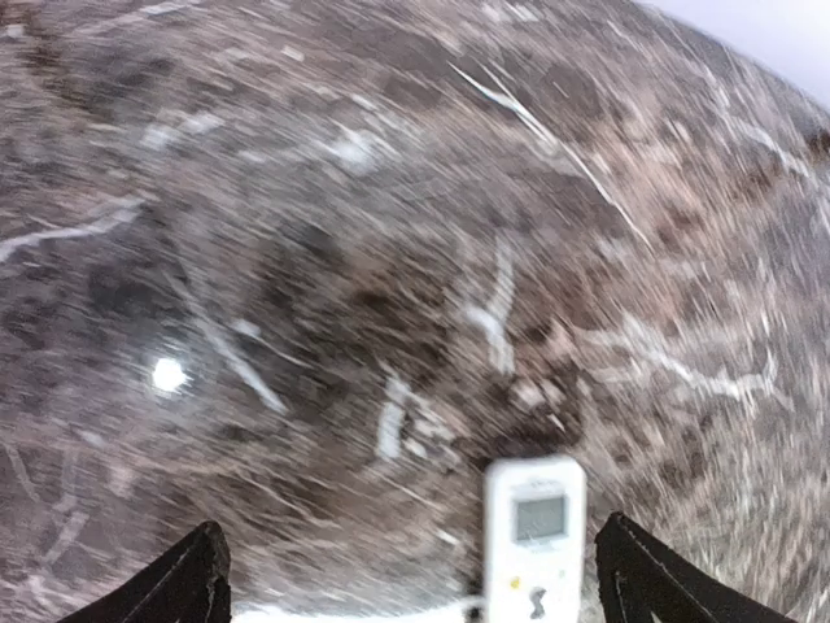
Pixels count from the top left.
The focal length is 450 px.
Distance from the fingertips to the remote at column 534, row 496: 0.115 m.
